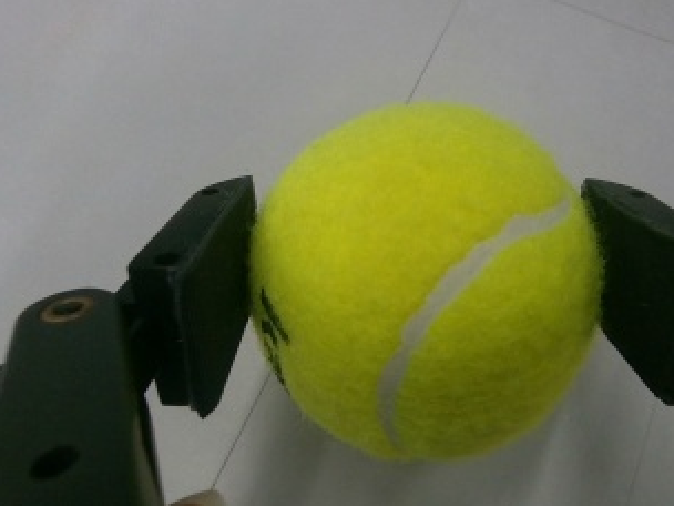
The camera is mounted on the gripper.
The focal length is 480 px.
Query: Give an estimate of the distance between the surface at (391, 380) and the surface at (382, 49). Use cm. Answer in a sentence.
Result: They're about 11.6 centimeters apart.
Query: Estimate how far from the lens the surface at (382, 49) is. Use cm. Tell me briefly.
Result: Roughly 15.2 centimeters.
Query: Check the photo: how much farther is the surface at (584, 74) than the surface at (630, 471), in cm? Tell me briefly.
Result: Something like 3.3 centimeters.
